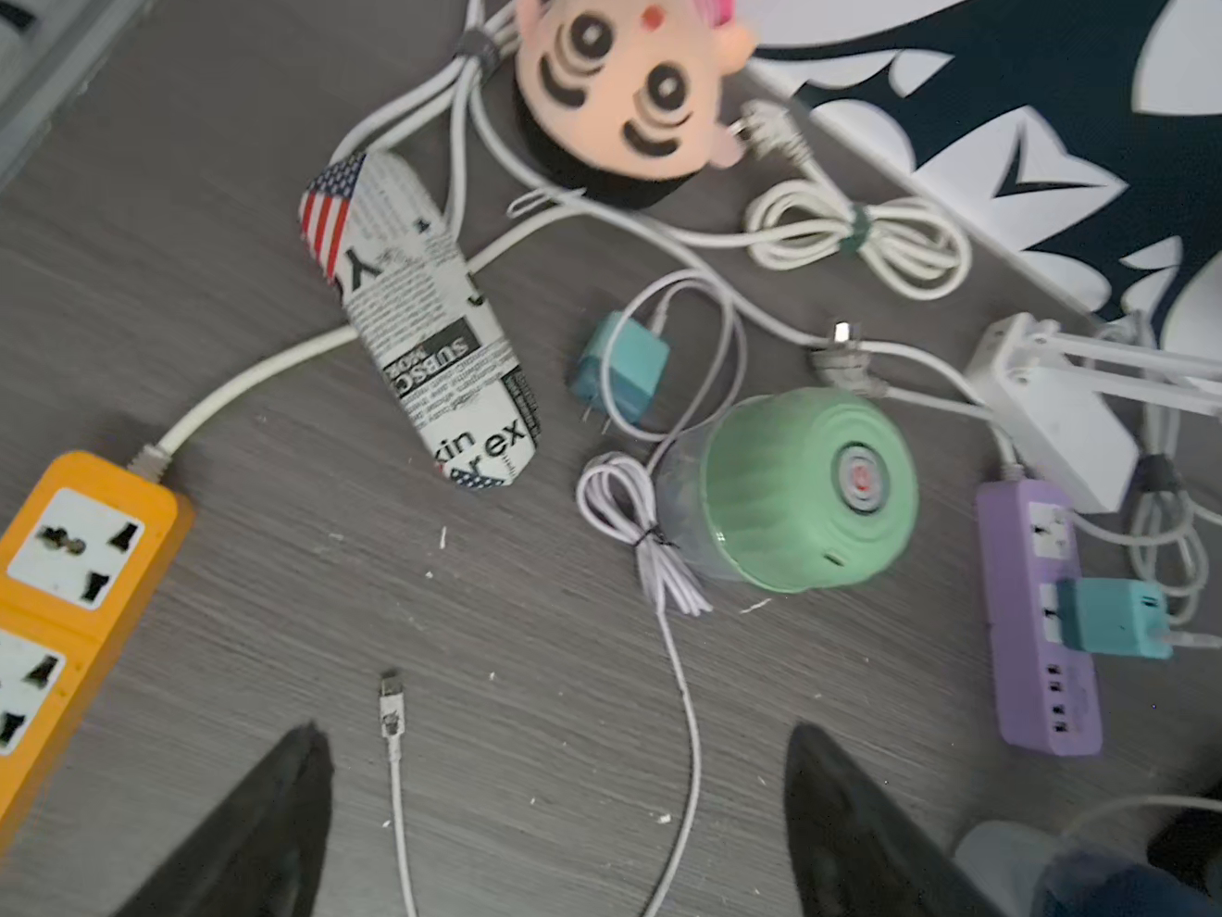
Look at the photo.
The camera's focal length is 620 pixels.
> Measure longest side of the mint green grinder near (788, 491). Measure in inches.
4.7 inches.
> depth of the purple power strip near (1047, 696)
Measure in inches.
14.8 inches.
